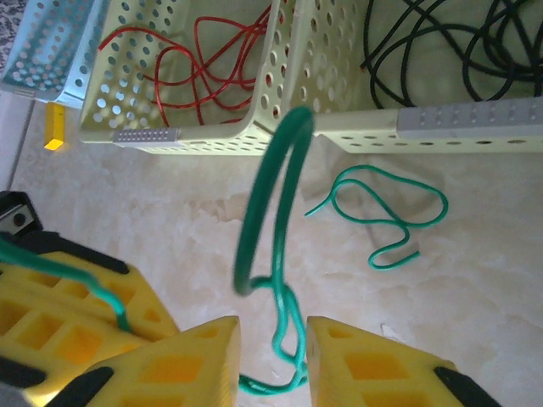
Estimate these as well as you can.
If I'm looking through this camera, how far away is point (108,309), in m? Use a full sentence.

In this image, the depth of point (108,309) is roughly 0.109 m.

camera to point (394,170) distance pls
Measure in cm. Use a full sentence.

The z-distance from the camera to point (394,170) is 22.8 cm.

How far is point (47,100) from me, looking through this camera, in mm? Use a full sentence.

Point (47,100) is at a depth of 361 mm.

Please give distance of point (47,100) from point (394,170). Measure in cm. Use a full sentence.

Taking depth into account, point (47,100) and point (394,170) are 36.7 cm apart.

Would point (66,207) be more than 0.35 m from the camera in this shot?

Yes

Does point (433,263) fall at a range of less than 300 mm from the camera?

Yes

